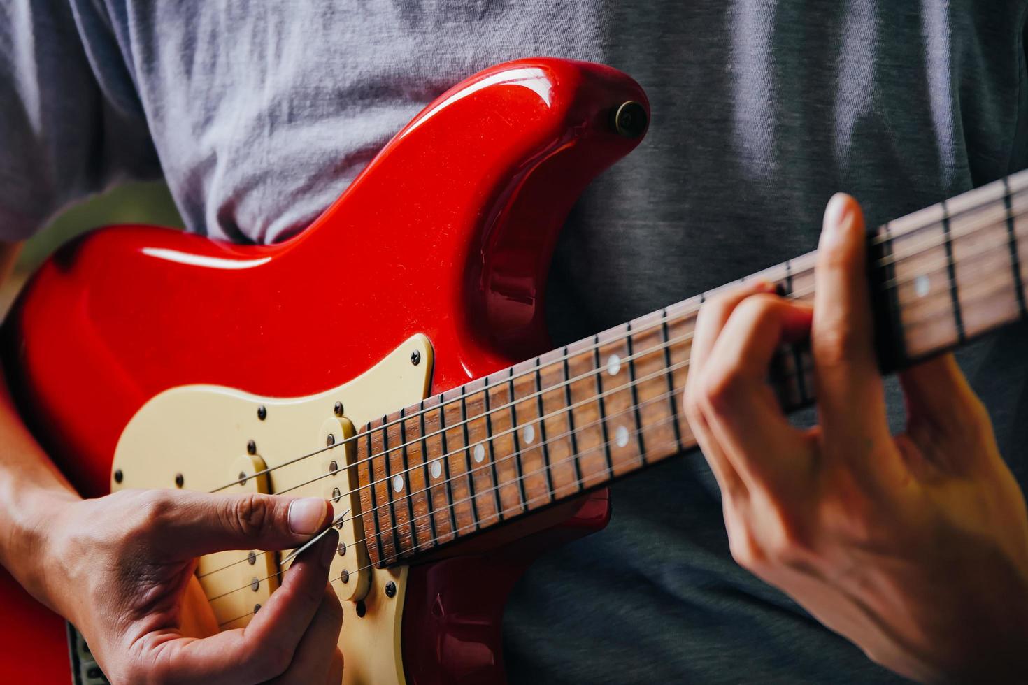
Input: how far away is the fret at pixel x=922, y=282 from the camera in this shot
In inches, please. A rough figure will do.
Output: 15
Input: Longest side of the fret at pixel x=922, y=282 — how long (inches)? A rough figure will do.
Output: 2
